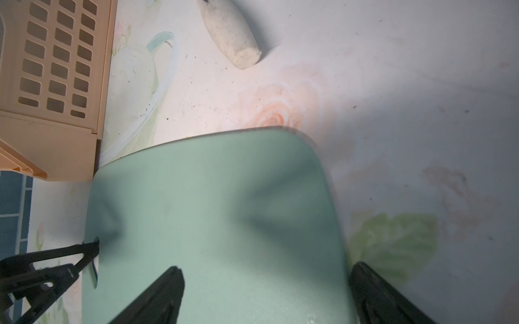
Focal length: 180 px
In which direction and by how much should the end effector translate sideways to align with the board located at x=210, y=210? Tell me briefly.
Looks like 1.6 inches to the left.
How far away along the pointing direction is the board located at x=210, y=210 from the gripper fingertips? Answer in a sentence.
The board located at x=210, y=210 is 2.1 inches ahead.
